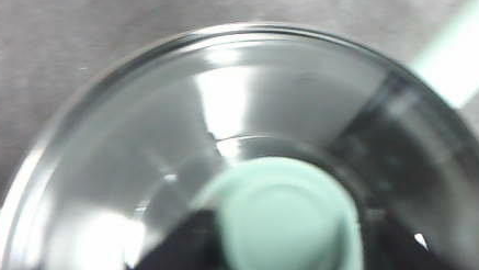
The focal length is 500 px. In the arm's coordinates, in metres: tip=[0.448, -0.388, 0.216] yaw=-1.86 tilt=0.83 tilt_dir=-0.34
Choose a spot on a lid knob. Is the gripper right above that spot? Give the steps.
Lid knob: at (285, 240)
Going straight down, the gripper lands at: (294, 214)
Error right in the picture ≈ -0.003 m
Error up in the picture ≈ -0.008 m
Picture right, in the arm's axes = (cos(yaw), sin(yaw)) = (cos(-1.86), sin(-1.86)) = (-0.285, -0.958)
Picture up, in the arm's axes = (-sin(yaw), cos(yaw)) = (0.958, -0.285)
Move = error right × picture right + error up × picture up = -0.003 × (-0.285, -0.958) + (-0.008) × (0.958, -0.285) = (-0.007, 0.005) m
New position = tip + move = (0.448, -0.388) + (-0.007, 0.005) = (0.441, -0.383) m
Distance to move = √((-0.007)² + 0.005²) = 0.009 m
Lined up (within 0.02 m)? 0.009 < 0.02, so yes
